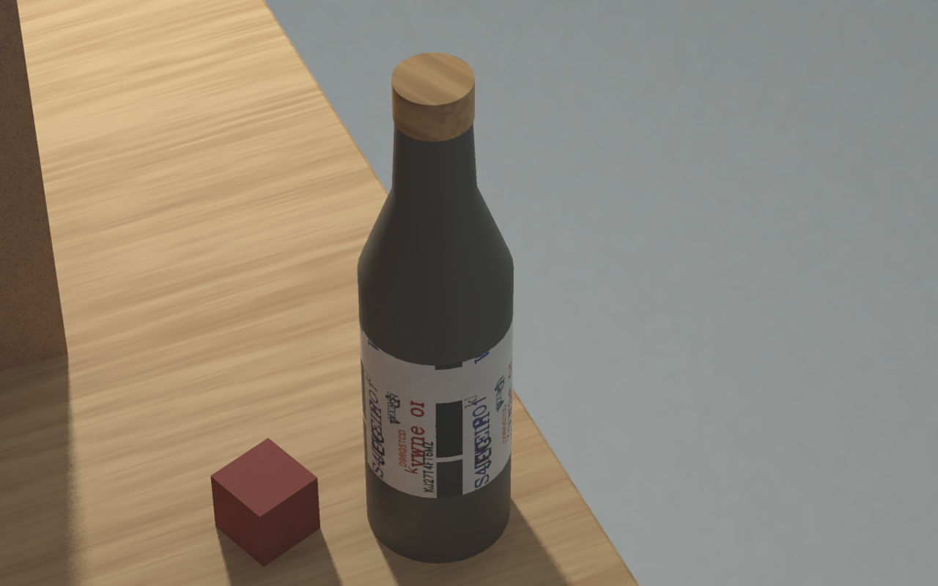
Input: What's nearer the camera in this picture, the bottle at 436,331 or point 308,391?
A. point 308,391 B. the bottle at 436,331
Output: B
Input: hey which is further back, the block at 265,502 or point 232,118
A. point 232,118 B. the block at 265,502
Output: A
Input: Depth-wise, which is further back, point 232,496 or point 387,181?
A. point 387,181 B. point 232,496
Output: A
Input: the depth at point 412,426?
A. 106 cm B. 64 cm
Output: A
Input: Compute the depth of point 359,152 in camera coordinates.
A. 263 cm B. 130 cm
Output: B
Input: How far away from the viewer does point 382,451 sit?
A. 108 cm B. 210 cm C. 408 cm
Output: A
